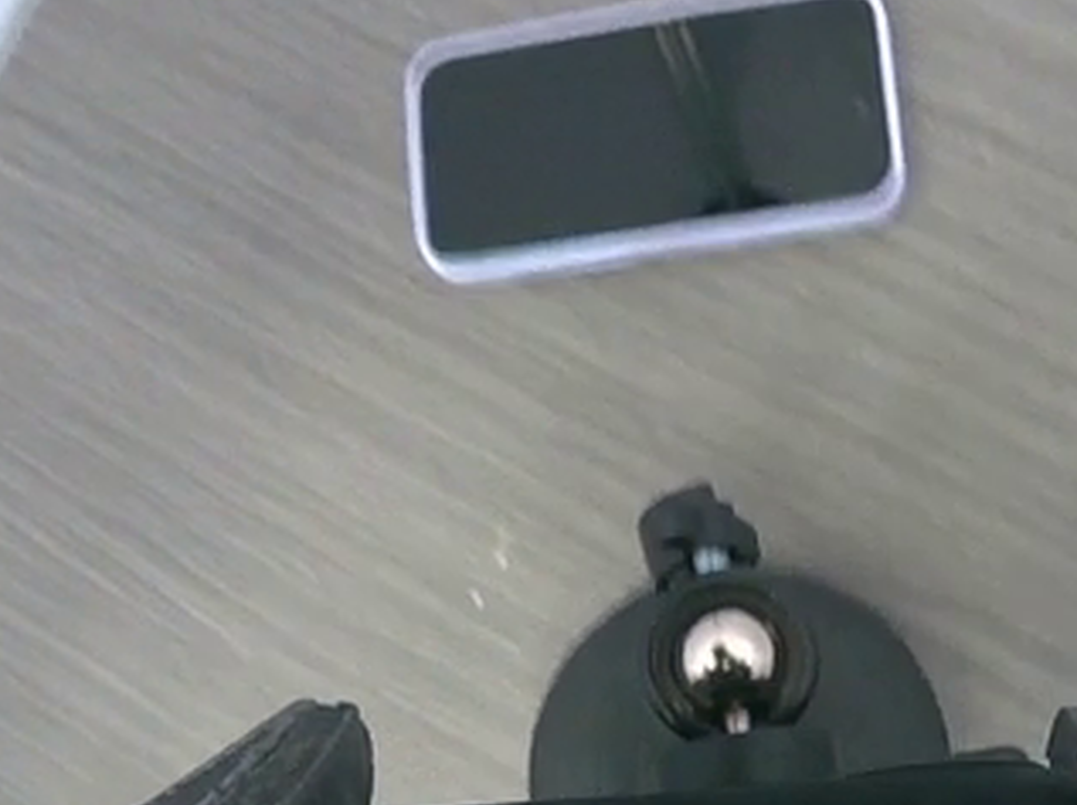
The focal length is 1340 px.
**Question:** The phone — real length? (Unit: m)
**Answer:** Somewhere around 0.152 m.

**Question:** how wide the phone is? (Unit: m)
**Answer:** Maybe 0.080 m.

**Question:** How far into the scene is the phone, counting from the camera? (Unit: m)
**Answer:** That's 0.407 m.

